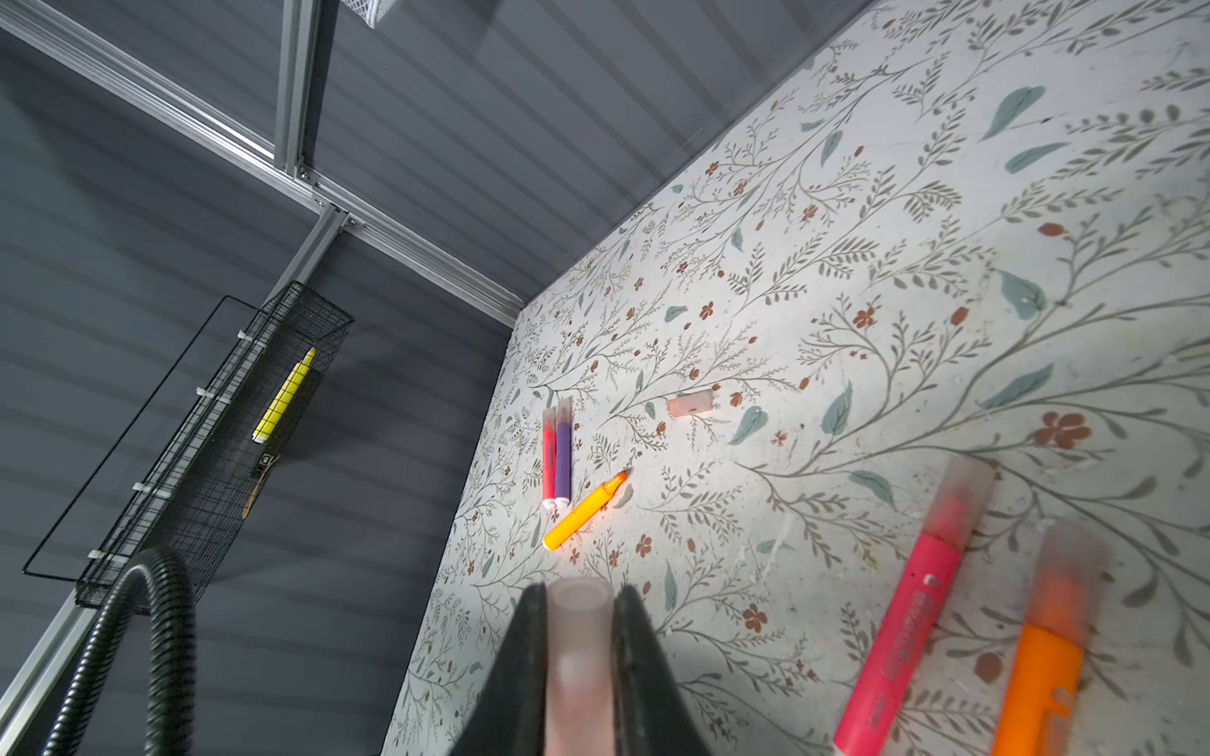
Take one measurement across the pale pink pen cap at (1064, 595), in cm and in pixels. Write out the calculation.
True size ≈ 3.8 cm
Endpoints: (1055, 634), (1082, 526)
Apparent size = √((1082 − 1055)² + (634 − 526)²) = 111 px
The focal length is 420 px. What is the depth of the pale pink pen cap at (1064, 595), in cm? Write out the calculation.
Depth = focal length × true size ÷ apparent size = 420 × 3.8 ÷ 111 = 14.4 cm
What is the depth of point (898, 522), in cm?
20.7
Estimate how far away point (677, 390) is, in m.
0.378
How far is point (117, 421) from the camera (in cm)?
53.9
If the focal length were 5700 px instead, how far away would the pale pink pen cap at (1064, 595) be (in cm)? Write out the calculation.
Depth = focal length × true size ÷ apparent size = 5700 × 3.8 ÷ 111 = 195.1 cm
